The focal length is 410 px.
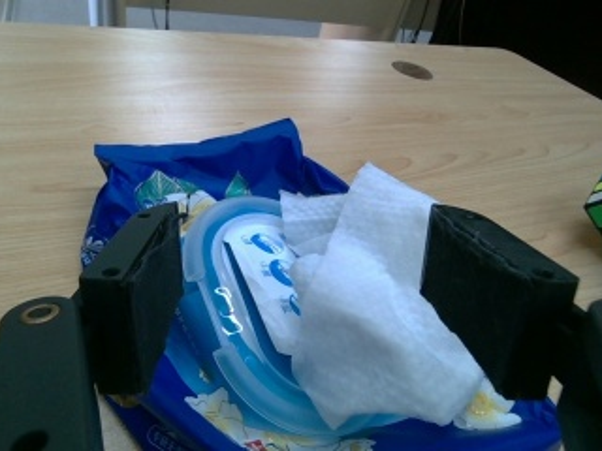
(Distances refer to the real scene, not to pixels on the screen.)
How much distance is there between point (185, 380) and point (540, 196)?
11.97 inches

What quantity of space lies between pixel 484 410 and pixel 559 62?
1.293 m

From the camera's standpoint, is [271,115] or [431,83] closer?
[271,115]

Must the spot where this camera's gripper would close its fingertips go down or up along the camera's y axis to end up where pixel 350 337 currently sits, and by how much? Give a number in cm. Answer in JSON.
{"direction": "down", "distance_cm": 3.1}

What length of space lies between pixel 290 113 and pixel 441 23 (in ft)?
4.456

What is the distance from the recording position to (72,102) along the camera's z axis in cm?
27.4

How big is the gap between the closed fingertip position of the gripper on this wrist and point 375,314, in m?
0.036

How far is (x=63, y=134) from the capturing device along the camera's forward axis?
0.246 meters

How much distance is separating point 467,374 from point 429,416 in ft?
0.057

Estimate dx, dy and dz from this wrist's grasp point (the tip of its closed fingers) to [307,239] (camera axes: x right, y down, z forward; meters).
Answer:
(0.003, 0.004, 0.061)

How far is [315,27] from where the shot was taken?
1.747 m

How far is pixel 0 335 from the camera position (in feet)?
0.185

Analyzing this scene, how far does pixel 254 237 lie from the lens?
0.554 feet

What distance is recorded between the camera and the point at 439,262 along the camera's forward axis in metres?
0.096

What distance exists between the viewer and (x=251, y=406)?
0.127 meters

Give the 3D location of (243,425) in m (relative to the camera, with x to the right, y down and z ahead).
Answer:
(-0.018, 0.063, 0.126)

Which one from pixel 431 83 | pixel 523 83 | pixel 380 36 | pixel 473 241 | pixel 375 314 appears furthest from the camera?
pixel 380 36

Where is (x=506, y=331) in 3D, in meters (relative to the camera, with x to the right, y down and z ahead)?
(0.037, 0.019, 0.076)

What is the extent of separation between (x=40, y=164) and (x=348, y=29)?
6.094 ft

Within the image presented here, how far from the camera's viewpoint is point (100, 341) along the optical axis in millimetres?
67

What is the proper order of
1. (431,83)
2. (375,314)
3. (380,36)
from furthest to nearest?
(380,36) > (431,83) > (375,314)

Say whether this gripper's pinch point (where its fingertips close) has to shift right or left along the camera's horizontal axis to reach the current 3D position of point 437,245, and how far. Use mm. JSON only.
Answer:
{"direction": "right", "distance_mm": 32}

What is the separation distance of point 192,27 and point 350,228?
1580 mm

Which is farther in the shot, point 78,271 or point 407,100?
point 407,100

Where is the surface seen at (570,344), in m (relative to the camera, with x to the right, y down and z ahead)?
(0.044, 0.019, 0.070)

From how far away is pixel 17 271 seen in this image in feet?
0.553
